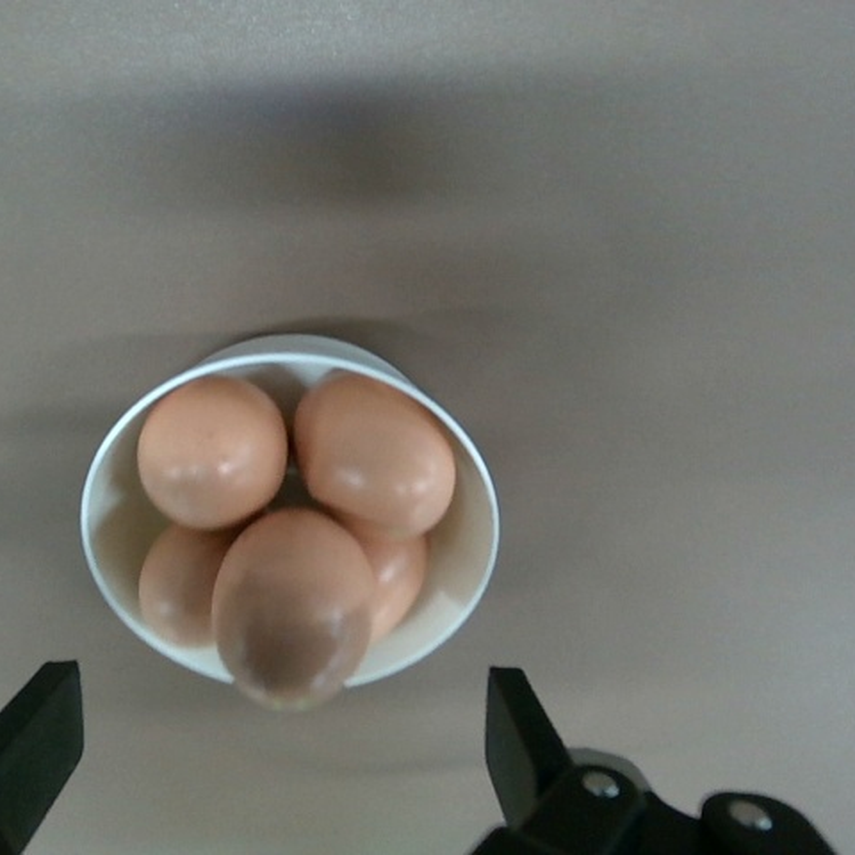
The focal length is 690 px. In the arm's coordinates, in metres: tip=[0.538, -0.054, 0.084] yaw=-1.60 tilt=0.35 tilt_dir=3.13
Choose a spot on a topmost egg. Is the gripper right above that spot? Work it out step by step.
Topmost egg: pixel (289, 604)
Where the gripper would land: (292, 633)
Gap right in the picture ≈ 0.000 m
Gap up in the picture ≈ 0.006 m
Picture right, in the arm's axes = (cos(yaw), sin(yaw)) = (cos(-1.60), sin(-1.60)) = (-0.029, -1.000)
Picture up, in the arm's axes = (-sin(yaw), cos(yaw)) = (1.000, -0.029)
Move = gap right * picture right + gap up * picture up = 0.000 * (-0.029, -1.000) + 0.006 * (1.000, -0.029) = (0.006, 0.000) m
Goal = tip + move = (0.538, -0.054) + (0.006, 0.000) = (0.544, -0.054) m
Distance to move = sqrt(0.006^2 + 0.000^2) = 0.006 m
Lined up (within 0.02 m)? 0.006 < 0.02, so yes
